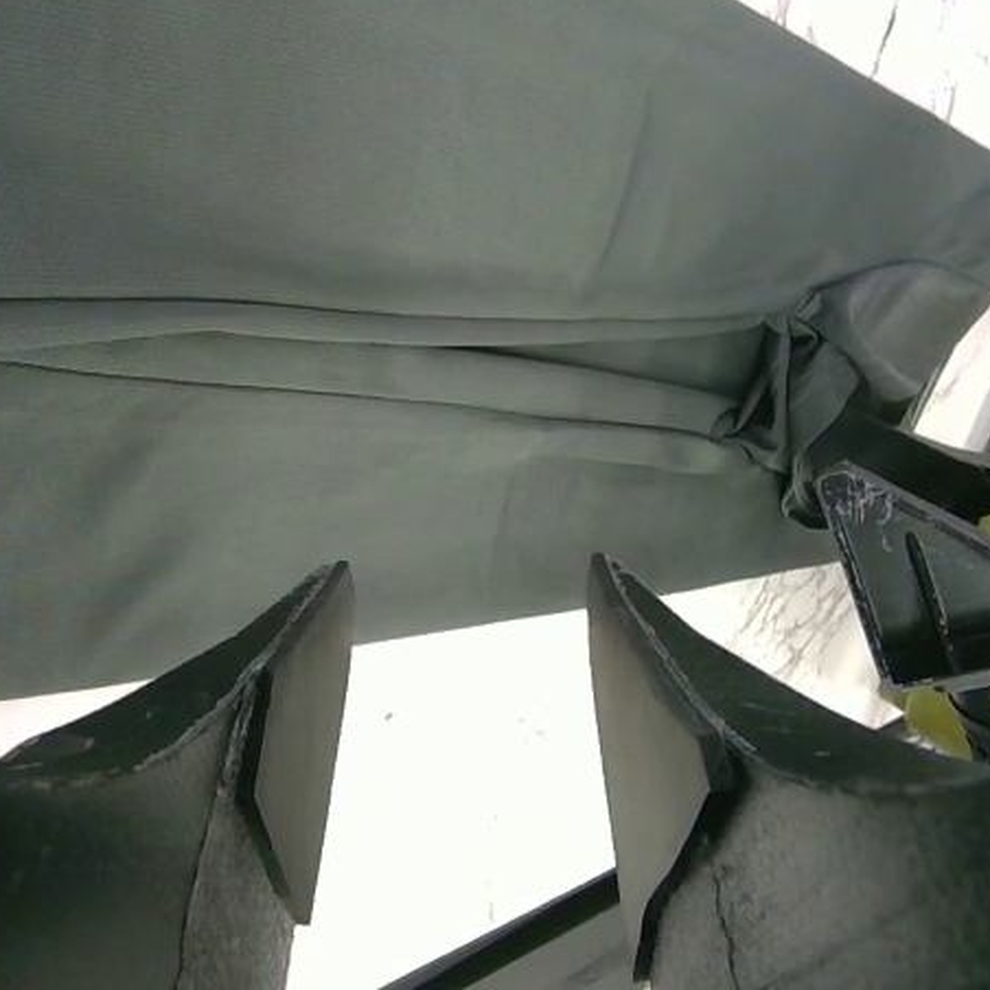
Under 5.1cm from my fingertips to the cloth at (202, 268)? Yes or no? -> No
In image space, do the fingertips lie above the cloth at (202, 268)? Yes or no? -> No
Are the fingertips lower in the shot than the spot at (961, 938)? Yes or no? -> No
